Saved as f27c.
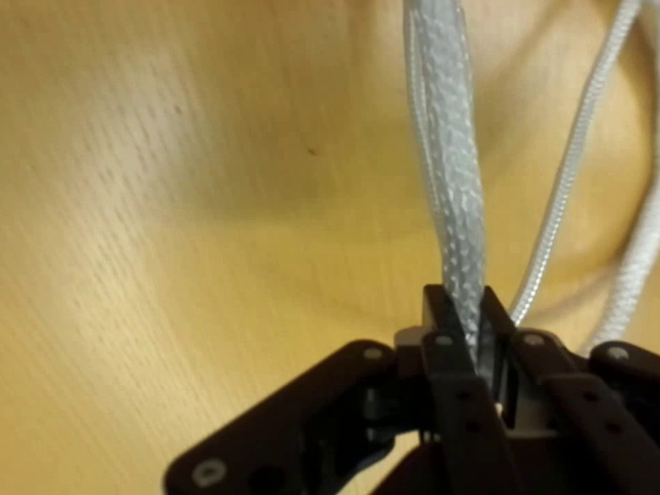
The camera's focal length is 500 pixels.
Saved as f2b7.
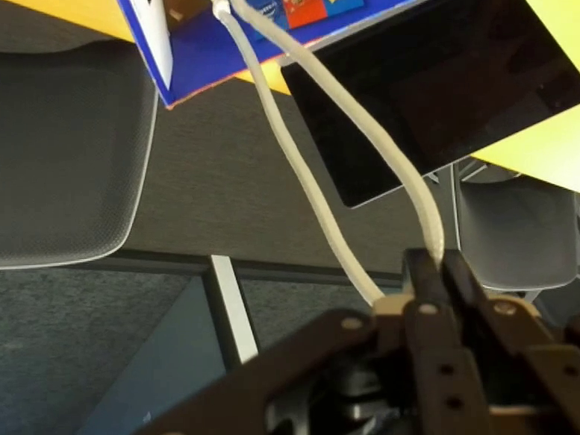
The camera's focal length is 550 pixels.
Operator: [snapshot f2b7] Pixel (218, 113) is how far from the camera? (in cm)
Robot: about 193.8 cm
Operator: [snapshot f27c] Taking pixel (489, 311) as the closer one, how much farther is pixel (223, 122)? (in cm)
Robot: about 5.6 cm
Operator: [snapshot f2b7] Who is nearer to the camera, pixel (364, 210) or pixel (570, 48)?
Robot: pixel (570, 48)
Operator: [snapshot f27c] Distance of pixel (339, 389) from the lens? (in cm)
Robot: about 10.6 cm
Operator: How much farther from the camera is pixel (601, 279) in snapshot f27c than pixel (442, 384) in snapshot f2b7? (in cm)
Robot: 17.3 cm
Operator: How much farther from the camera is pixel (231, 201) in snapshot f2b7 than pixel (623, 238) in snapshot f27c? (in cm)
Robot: 209.4 cm
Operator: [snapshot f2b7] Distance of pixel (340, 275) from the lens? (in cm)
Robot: about 311.5 cm
